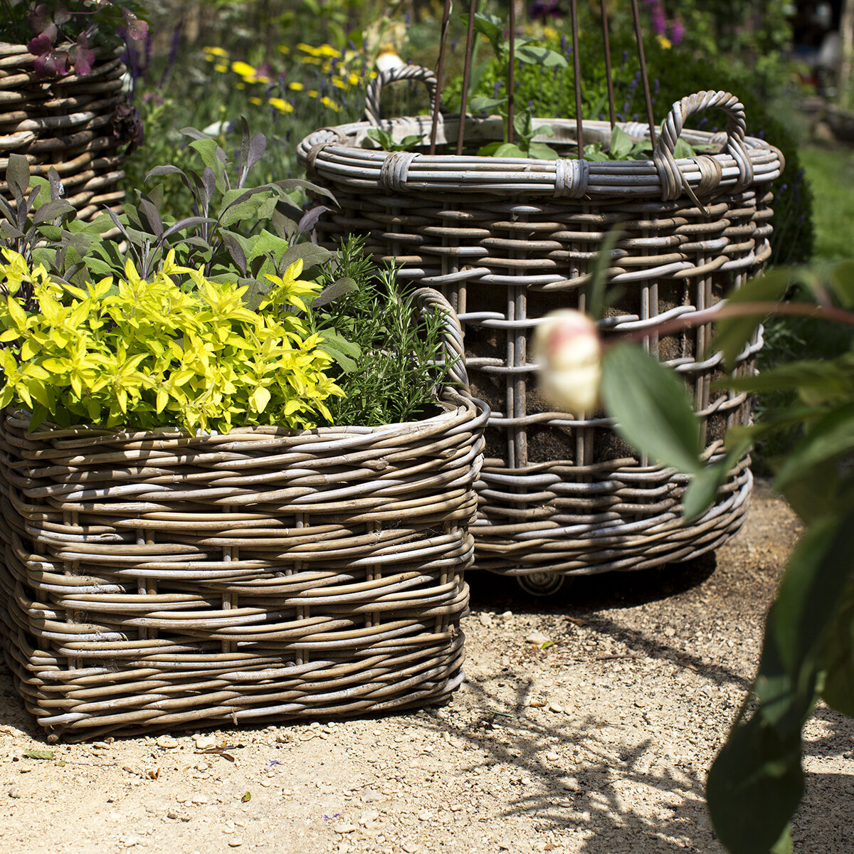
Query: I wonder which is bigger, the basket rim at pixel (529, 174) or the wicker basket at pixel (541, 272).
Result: The wicker basket is bigger.
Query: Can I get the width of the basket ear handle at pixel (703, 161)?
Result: 0.13 metres or so.
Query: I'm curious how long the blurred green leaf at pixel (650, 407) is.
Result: 0.11 metres.
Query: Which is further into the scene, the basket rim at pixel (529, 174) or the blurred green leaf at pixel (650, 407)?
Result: It would be the basket rim.
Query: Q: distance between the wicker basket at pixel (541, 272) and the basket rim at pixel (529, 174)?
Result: Estimated: 0.13 metres.
